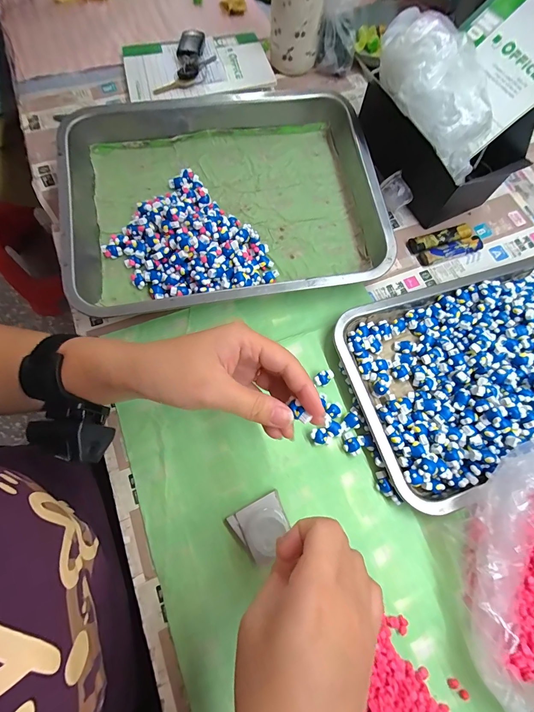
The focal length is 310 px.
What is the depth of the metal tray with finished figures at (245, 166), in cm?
37.4
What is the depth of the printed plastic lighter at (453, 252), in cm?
39.0
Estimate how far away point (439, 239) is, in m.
0.39
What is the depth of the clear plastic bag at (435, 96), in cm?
34.6
